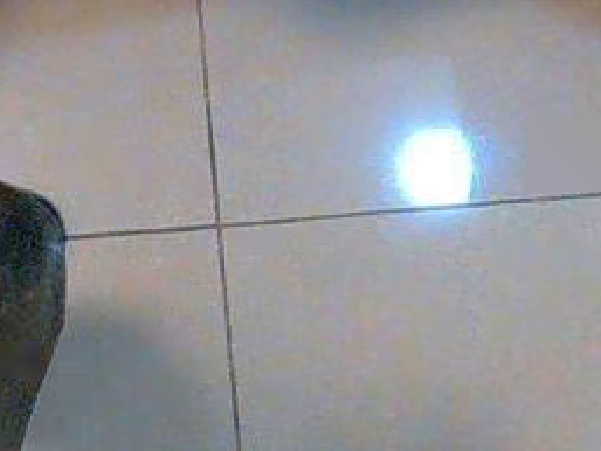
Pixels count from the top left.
**Give the depth of the surface at (x=314, y=400) relative to the camera.**
roughly 676 mm

**How far back from the lens is the surface at (x=340, y=267)?**
roughly 689 mm

**The surface at (x=279, y=197) — depth?**
roughly 684 mm

**How far away does the surface at (x=539, y=445) sit from the point where this was shot?**
roughly 698 mm

